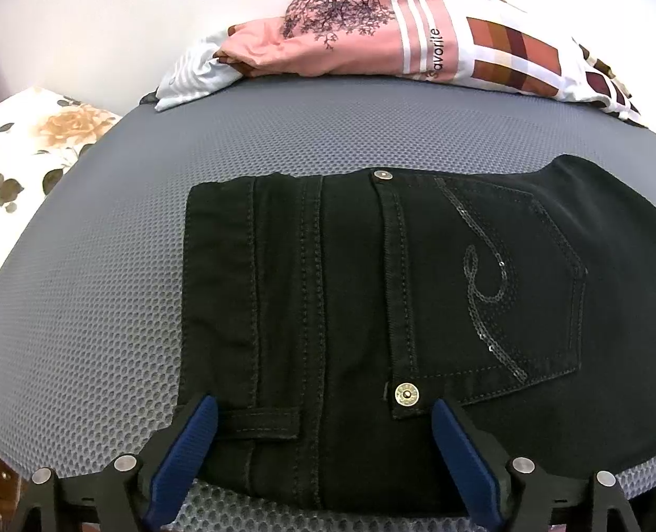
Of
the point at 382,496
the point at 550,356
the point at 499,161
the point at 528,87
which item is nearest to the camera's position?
the point at 382,496

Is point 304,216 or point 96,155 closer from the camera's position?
point 304,216

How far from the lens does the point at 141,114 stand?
1.518ft

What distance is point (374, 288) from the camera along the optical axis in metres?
0.132

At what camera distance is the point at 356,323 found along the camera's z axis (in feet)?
0.405

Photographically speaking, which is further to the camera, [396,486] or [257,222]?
[257,222]

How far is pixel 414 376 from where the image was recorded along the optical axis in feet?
0.375

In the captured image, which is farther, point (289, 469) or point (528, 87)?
point (528, 87)

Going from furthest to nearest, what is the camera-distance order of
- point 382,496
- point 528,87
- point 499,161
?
point 528,87 → point 499,161 → point 382,496

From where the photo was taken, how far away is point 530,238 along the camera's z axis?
0.154 meters

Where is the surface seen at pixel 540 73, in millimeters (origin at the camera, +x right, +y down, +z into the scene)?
(320, -311, 348)

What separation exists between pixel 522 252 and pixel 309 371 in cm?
12.5

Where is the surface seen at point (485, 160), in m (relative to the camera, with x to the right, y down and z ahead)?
(0.142, -0.100, 0.259)

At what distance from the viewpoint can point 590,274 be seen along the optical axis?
143 millimetres

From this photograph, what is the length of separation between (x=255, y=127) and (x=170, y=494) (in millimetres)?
347

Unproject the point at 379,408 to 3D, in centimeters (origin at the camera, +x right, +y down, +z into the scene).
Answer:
(1.9, 5.1, 10.7)

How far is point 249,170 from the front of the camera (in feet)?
0.879

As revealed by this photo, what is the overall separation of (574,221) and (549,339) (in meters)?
0.095

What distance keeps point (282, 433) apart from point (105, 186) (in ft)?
1.142

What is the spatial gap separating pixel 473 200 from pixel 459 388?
0.102m

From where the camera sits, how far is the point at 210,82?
432 millimetres

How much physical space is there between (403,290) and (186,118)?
40.8 centimetres

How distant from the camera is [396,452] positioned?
98 mm
